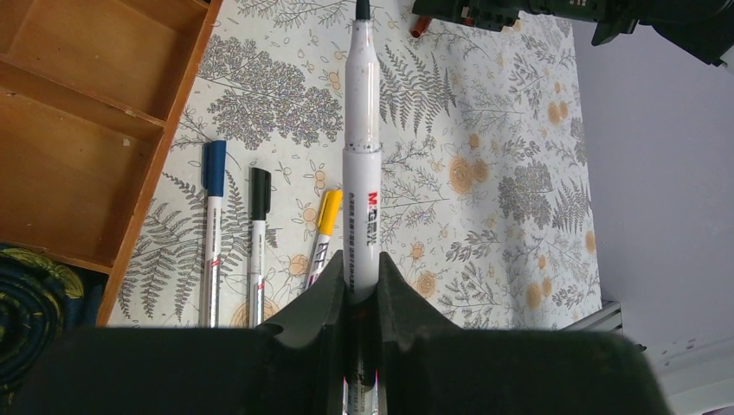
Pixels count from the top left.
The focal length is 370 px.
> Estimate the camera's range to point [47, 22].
It's about 21.9 cm away.
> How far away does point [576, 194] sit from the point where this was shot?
64.3 cm from the camera.
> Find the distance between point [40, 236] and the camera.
Estimated at 21.0 cm.
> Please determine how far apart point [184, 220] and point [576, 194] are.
Somewhere around 62.4 cm.
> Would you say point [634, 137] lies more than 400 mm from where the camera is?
yep
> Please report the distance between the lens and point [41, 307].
17.4 cm, roughly.
